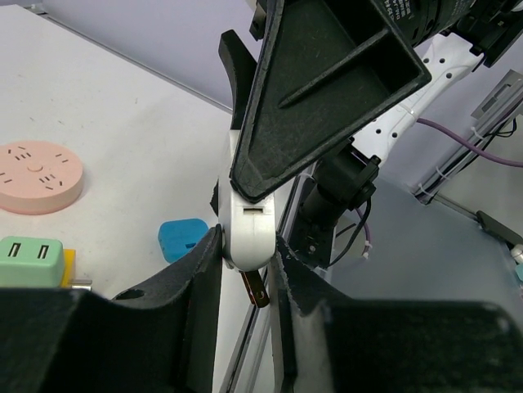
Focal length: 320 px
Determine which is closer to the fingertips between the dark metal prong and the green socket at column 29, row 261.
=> the dark metal prong
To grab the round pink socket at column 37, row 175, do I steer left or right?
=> left
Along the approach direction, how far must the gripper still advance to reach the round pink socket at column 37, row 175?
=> 6.7 inches
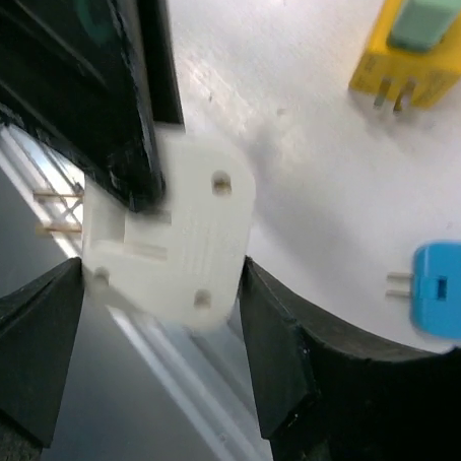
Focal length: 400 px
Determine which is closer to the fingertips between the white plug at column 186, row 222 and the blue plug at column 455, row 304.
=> the white plug
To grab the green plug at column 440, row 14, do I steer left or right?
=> right
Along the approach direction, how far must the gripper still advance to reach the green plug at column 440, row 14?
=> 5.3 inches
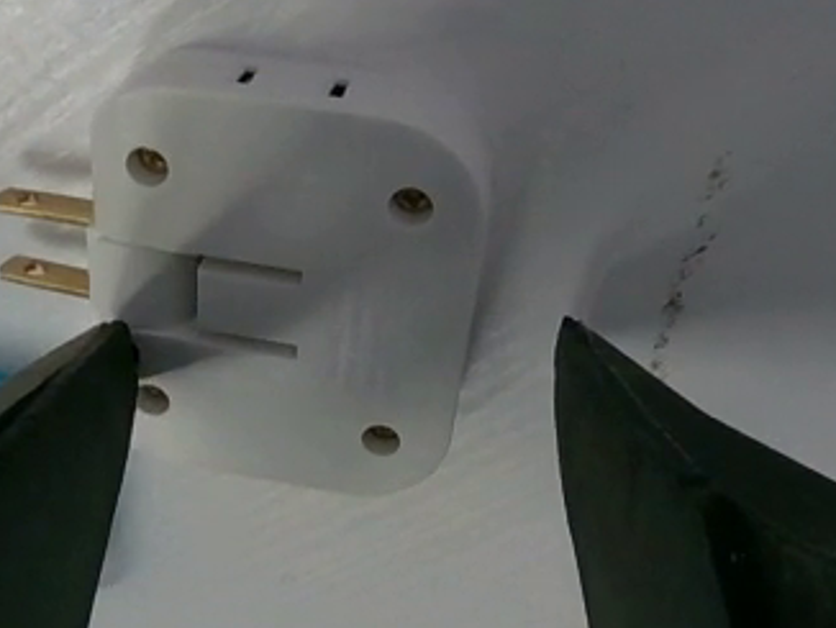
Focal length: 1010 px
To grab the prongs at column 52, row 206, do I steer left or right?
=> left
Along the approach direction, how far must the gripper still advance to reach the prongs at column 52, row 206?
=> 0.8 inches
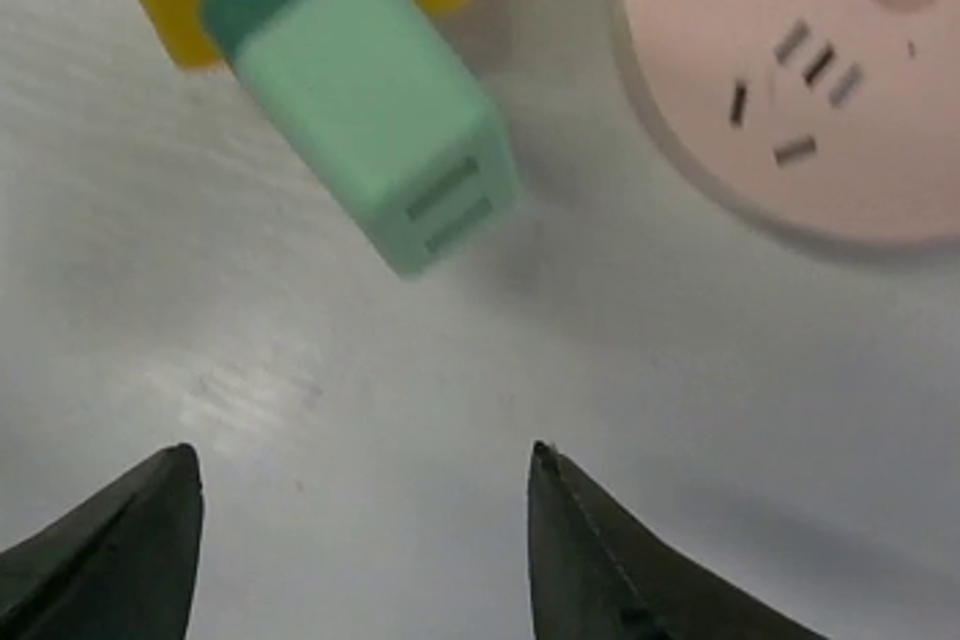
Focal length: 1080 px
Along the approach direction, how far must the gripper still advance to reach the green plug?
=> 1.5 inches
